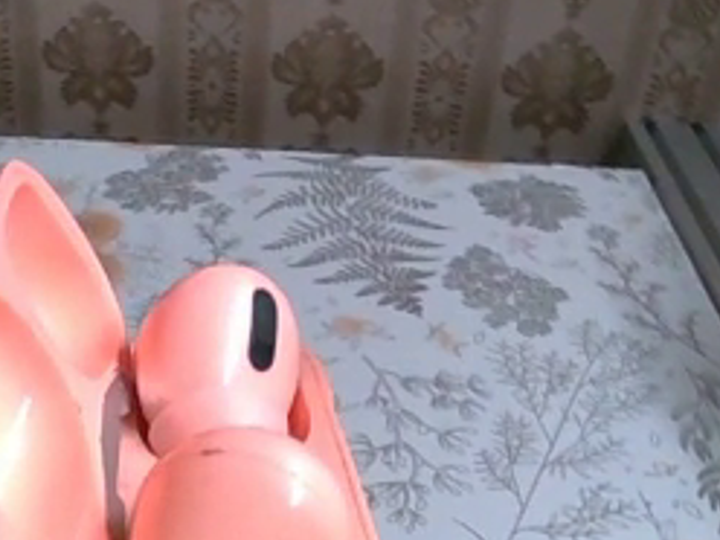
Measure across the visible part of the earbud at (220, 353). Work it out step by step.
Physical size ≈ 1.5 cm
Edge pixels: (135, 370), (297, 339)
Size in pixels = √((297 − 135)² + (370 − 339)²) = 165 px
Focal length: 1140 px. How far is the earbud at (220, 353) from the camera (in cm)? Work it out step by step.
Distance from the camera = focal length × physical size / size in pixels = 1140 × 1.5 / 165 = 10.4 cm
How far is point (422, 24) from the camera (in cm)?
67.1
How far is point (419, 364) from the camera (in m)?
0.499
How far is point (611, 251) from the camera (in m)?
0.582
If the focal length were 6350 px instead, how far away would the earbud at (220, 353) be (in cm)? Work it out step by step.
Distance from the camera = focal length × physical size / size in pixels = 6350 × 1.5 / 165 = 57.7 cm
